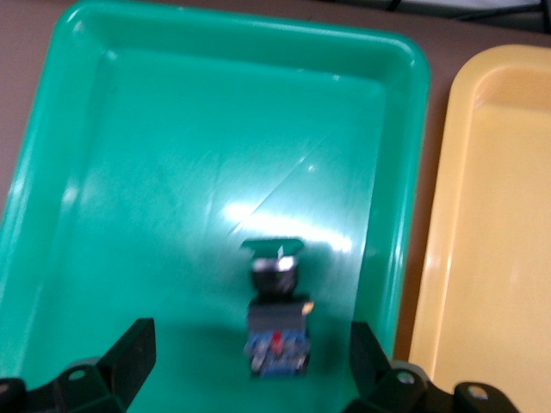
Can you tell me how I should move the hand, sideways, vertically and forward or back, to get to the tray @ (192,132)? 1.9 in left / 4.1 in up / 3.3 in forward
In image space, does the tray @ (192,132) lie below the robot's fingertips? no
